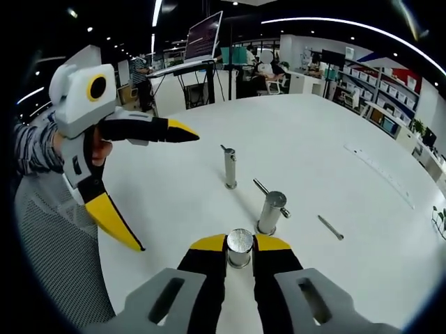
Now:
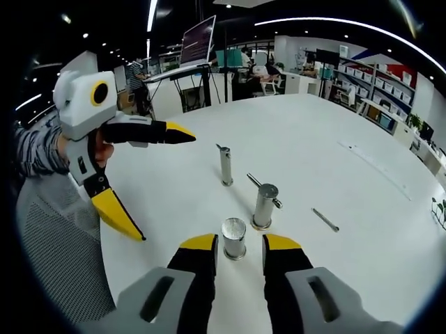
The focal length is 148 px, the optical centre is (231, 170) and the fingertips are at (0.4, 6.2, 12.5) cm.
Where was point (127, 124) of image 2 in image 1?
[127, 120]
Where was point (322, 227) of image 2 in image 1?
[326, 235]
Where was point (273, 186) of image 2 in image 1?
[281, 194]
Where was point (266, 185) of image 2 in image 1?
[274, 193]
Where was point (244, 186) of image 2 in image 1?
[249, 190]
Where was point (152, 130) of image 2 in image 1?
[153, 127]
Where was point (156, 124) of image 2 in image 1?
[157, 121]
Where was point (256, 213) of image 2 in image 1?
[261, 220]
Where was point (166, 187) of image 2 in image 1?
[167, 188]
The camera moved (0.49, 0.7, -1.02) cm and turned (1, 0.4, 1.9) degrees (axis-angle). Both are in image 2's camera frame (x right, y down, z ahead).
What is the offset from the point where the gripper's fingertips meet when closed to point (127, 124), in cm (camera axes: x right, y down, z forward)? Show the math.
Match in image 1: (127, 120)
Lens distortion: too large to triangulate
Estimated depth ≈ 15.1 cm
Right of the camera ≈ -13.6 cm
Down from the camera ≈ -6.0 cm
Offset = (right, down, depth) - fingertips = (-13.6, -6.0, 15.1) - (0.4, 6.2, 12.5) = (-14.0, -12.2, 2.6) cm
Between the fingers? no
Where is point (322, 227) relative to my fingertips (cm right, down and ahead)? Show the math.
Match in image 1: (326, 235)
Lens distortion: too large to triangulate
Estimated depth ≈ 16.2 cm
Right of the camera ≈ 12.2 cm
Down from the camera ≈ 7.8 cm
Offset = (right, down, depth) - fingertips = (12.2, 7.8, 16.2) - (0.4, 6.2, 12.5) = (11.8, 1.6, 3.7) cm
Between the fingers? no
